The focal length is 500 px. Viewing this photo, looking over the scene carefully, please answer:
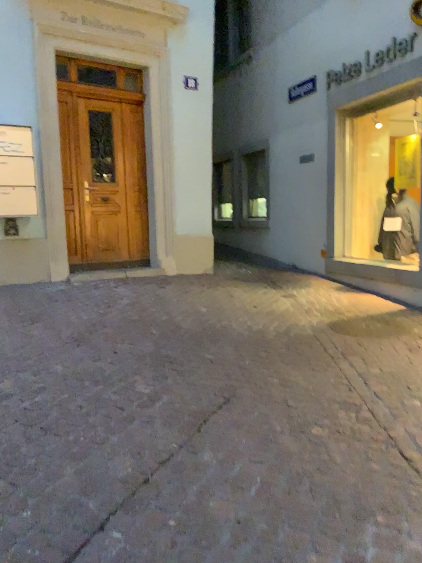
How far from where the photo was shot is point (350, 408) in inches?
114

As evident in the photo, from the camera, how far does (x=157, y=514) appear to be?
189 centimetres

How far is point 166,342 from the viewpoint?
12.5 feet

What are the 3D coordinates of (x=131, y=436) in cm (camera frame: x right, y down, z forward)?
(-39, 76, 244)

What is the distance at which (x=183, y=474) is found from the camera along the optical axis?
2158 mm

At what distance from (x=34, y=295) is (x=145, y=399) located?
2.49 meters

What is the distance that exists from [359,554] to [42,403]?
175 centimetres

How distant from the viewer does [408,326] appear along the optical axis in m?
4.46

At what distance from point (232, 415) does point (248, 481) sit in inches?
23.7

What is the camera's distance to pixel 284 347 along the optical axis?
3.88 meters

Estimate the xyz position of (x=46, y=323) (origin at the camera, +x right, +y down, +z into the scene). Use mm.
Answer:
(-1317, 340, 4014)

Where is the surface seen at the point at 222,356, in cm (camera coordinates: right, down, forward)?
(9, 54, 361)

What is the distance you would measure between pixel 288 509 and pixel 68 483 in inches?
35.2

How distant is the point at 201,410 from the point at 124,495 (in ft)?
2.73

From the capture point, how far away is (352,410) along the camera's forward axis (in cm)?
286

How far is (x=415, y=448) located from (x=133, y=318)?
8.32 feet

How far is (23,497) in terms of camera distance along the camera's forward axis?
6.37ft

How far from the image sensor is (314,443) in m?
2.48
